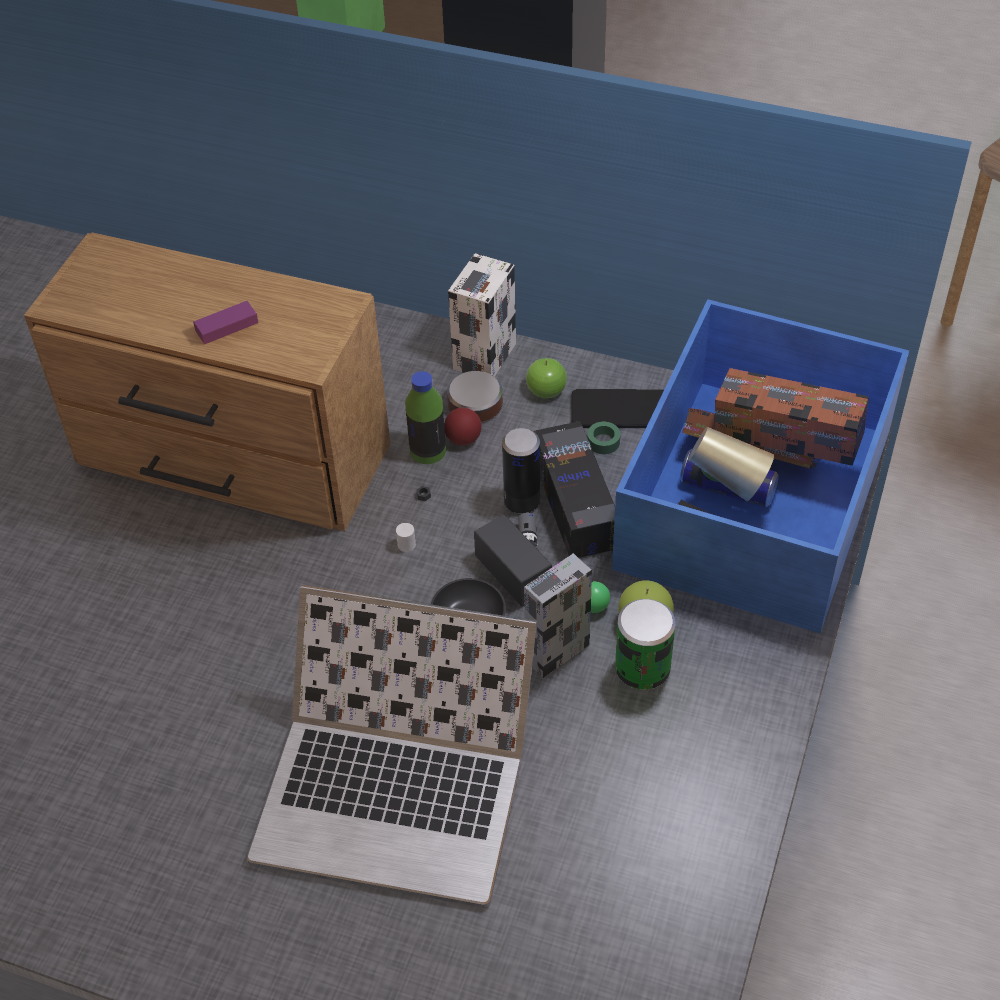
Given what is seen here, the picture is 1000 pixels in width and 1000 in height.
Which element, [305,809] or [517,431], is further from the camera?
[517,431]

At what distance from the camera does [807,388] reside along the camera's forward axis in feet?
7.152

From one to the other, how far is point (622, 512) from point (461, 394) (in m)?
0.401

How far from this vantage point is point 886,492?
127.22 inches

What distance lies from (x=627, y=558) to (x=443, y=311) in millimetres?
912

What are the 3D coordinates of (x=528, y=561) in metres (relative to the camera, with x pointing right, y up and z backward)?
(0.039, -0.084, -2.125)

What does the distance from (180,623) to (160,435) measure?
0.270 meters

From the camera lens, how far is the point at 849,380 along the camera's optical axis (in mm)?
2288

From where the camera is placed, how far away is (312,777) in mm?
1966

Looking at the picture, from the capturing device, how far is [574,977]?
180.2 centimetres

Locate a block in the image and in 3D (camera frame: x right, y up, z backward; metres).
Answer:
[509, 556], at (0.013, -0.078, -2.132)

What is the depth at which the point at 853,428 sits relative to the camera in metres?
2.117

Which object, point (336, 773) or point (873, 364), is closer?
point (336, 773)

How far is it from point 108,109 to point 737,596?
4.927 ft

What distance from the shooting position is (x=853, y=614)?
9.950 ft

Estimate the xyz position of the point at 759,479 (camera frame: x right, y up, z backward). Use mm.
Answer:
(352, 28, -2106)

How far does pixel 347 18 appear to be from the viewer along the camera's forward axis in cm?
410.9

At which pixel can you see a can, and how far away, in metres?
(476, 394), 2.364 metres
